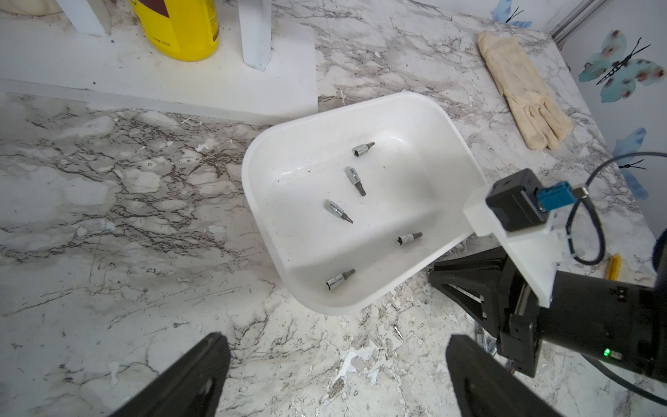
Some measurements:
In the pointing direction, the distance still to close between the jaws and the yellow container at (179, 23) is 205 millimetres.
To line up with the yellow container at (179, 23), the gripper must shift left.
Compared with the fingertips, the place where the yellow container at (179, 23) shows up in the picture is higher.
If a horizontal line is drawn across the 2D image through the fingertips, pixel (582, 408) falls below it.
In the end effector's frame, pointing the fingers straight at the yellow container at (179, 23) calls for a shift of 146 millimetres left and 137 millimetres up.
